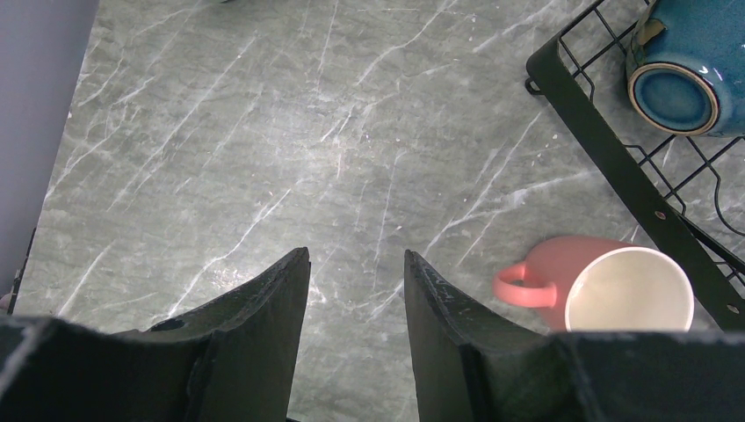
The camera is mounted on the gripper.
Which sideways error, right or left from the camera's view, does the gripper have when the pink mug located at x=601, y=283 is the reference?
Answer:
Left
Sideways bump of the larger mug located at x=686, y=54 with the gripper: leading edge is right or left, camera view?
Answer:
Right
